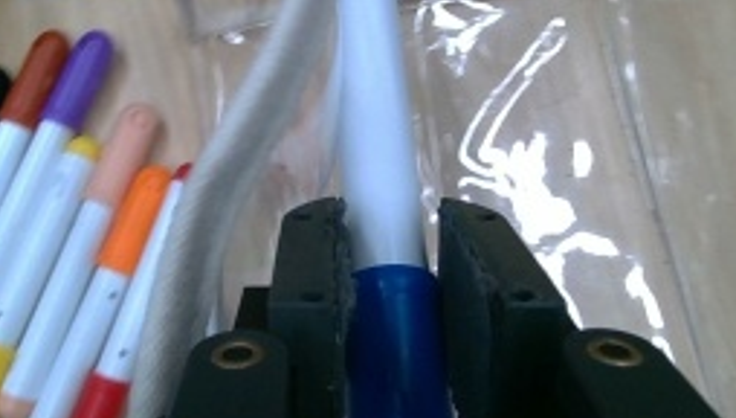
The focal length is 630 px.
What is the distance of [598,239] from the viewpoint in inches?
11.22

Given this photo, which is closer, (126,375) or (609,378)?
(609,378)

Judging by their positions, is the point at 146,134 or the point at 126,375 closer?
the point at 126,375

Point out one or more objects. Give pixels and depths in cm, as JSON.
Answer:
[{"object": "dark-blue-capped marker", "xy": [378, 219], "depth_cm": 10.3}]

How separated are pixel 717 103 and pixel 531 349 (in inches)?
11.12

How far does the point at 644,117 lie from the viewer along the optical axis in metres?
0.301

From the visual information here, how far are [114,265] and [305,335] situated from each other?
0.664 ft

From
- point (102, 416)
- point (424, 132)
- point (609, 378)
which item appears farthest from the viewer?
point (424, 132)

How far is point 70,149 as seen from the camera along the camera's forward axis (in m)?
0.260

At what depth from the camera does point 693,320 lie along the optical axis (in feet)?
0.920

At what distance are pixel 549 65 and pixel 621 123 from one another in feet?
0.141

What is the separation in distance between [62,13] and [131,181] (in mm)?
95

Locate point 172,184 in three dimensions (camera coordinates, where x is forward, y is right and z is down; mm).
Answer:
(265, -83, -10)

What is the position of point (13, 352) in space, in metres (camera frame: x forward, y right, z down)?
(0.242, -0.140, 0.057)

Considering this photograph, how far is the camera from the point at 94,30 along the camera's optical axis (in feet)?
0.898

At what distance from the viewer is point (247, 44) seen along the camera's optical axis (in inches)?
11.50

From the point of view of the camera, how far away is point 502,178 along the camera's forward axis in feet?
0.944

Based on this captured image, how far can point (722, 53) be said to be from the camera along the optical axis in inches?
12.29
